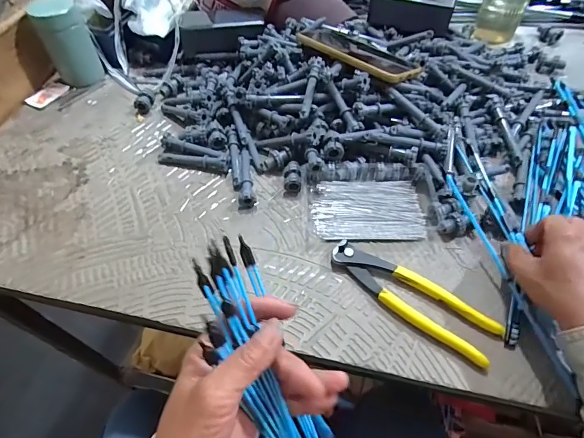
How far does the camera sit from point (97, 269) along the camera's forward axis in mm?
392

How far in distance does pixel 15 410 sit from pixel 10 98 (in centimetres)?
89.7

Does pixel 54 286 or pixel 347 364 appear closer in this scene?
pixel 347 364

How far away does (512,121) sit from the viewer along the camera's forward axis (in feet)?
1.622

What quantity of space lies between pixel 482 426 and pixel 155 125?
0.899 metres

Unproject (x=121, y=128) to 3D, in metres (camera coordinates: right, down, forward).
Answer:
(-0.239, -0.126, 0.520)

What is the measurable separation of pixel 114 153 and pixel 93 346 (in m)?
0.854

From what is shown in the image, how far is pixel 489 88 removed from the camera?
508 mm

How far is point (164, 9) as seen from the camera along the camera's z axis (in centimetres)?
58.5

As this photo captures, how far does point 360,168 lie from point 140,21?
1.353 ft

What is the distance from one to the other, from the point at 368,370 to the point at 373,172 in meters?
0.226

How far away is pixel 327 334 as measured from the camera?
35.3cm

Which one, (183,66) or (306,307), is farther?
(183,66)

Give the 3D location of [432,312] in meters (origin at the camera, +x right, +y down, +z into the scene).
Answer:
(0.134, 0.090, 0.364)

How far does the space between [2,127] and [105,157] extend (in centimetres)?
17.3

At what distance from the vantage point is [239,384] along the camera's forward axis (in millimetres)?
221

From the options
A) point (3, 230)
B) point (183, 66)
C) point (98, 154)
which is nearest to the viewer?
point (3, 230)

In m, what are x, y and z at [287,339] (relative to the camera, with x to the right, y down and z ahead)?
(-0.004, 0.112, 0.349)

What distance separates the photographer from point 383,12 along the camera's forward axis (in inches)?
24.25

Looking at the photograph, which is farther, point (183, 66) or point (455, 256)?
point (183, 66)

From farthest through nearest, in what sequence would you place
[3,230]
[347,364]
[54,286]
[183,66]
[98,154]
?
[183,66], [98,154], [3,230], [54,286], [347,364]

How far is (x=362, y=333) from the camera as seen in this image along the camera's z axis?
352 millimetres

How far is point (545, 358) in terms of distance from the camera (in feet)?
1.093
